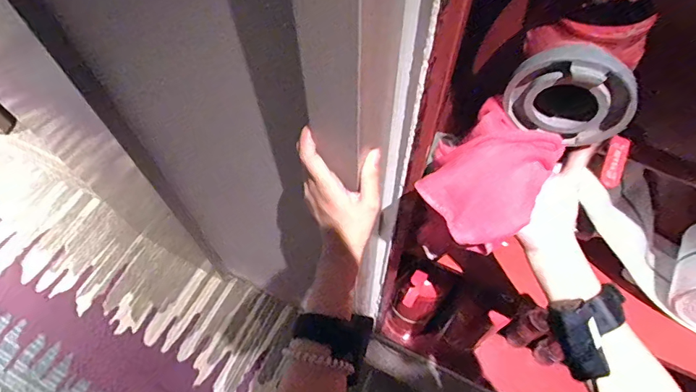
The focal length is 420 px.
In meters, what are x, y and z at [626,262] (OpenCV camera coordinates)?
(0.393, 0.093, 0.595)

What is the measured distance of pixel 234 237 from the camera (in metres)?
1.408

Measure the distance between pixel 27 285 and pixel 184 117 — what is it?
0.957m

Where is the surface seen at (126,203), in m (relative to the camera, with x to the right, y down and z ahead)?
(-0.807, 0.028, 1.536)

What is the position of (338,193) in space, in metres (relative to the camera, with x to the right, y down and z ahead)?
(-0.009, -0.002, 0.398)

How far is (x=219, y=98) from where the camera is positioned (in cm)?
109.3

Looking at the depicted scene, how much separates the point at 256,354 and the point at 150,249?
56.7 cm

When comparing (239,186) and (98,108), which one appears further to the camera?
(239,186)

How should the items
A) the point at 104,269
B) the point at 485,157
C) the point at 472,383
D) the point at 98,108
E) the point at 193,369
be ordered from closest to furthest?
1. the point at 485,157
2. the point at 98,108
3. the point at 472,383
4. the point at 193,369
5. the point at 104,269

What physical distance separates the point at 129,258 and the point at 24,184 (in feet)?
1.976

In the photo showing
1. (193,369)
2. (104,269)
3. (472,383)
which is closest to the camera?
(472,383)

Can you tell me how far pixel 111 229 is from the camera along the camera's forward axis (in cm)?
162.3

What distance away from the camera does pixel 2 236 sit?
161.7 cm

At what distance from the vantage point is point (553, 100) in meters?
0.380

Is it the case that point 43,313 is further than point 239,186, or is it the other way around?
point 43,313

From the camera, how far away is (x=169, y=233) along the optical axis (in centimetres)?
162.7

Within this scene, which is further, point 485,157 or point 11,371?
point 11,371

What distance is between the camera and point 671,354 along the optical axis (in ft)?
2.279

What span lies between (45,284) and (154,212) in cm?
44.4

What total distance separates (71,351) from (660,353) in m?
1.614

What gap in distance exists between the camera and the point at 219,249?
1.434 metres

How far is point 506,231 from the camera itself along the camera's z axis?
1.342 ft

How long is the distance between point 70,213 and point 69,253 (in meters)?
0.172
